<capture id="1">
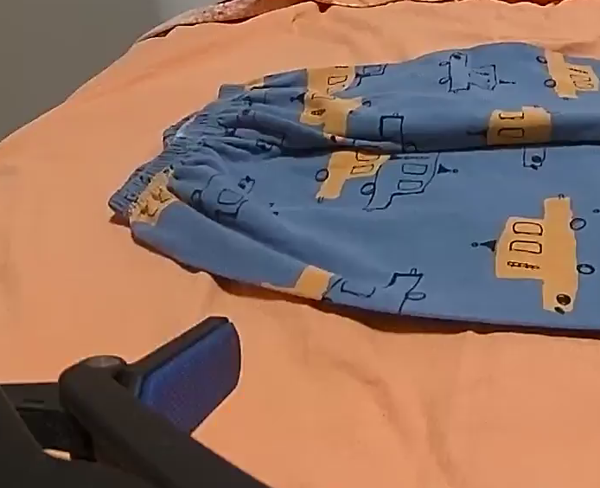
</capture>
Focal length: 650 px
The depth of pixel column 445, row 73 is 47.7 centimeters.
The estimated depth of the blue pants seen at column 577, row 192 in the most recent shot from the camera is 34.8 centimeters.
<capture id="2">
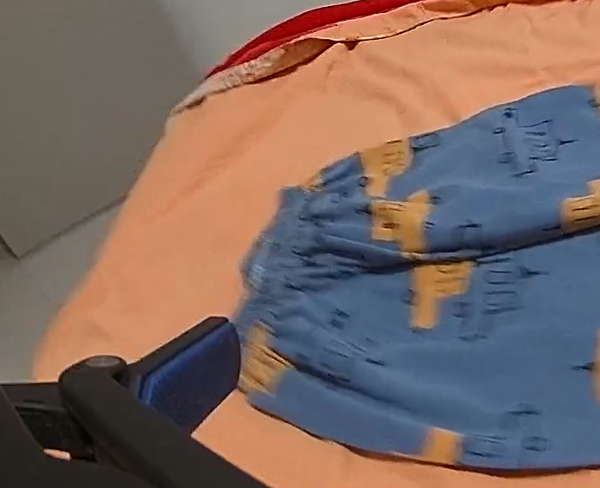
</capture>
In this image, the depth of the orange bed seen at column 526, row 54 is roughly 59.3 centimeters.
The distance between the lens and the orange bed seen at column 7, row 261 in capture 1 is 39.1 centimeters.
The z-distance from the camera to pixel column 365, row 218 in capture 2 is 47.0 centimeters.
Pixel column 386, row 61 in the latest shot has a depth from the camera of 69.0 centimeters.
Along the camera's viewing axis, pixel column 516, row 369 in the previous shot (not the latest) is 25.8 centimeters out.
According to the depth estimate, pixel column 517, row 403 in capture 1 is 24.4 centimeters from the camera.
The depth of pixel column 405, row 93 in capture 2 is 62.3 centimeters.
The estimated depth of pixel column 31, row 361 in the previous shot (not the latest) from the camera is 31.3 centimeters.
